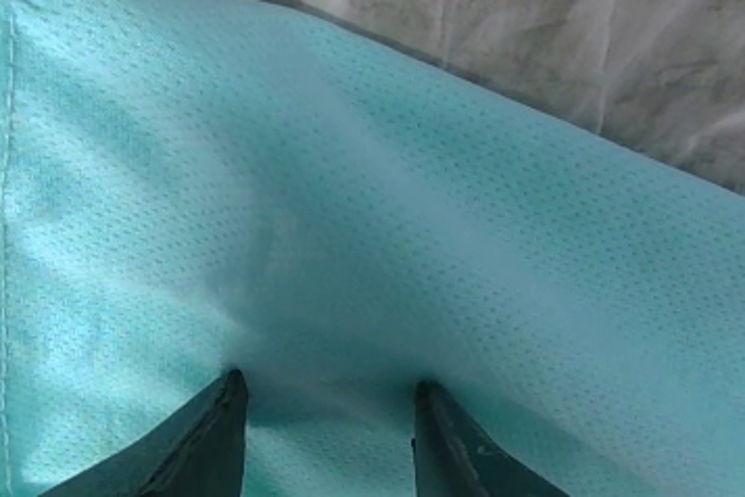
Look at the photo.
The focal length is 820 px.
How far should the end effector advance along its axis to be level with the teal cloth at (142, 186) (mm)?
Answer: 11 millimeters
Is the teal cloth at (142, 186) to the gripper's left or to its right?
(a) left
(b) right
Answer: a
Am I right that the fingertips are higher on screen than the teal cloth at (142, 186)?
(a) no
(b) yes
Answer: a
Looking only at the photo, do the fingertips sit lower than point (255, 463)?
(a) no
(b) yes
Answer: a
